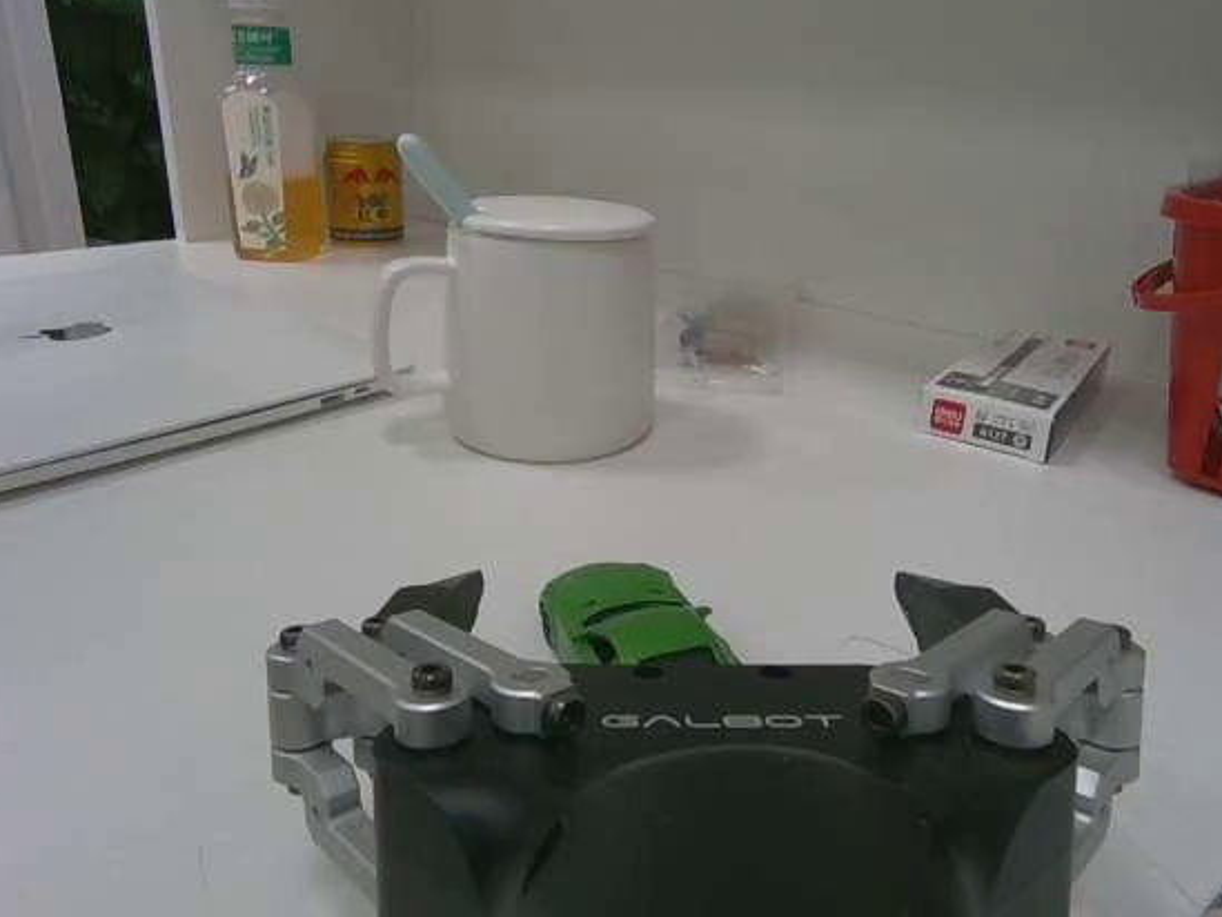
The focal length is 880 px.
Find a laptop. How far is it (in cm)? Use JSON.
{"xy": [127, 361], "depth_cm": 41.1}
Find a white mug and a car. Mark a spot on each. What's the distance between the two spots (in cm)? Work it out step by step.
White mug: pixel (544, 326), depth: about 33.5 cm
Car: pixel (631, 619), depth: about 20.9 cm
Offset across the image: about 8.7 cm
Depth offset = 33.5 - 20.9 = 12.6 cm
Straight-line distance = sqrt(offset across the image^2 + depth offset^2) = sqrt(8.7^2 + 12.6^2) = 15.3 cm
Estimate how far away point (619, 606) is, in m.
0.220
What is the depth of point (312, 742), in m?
0.165
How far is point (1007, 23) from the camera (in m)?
0.508
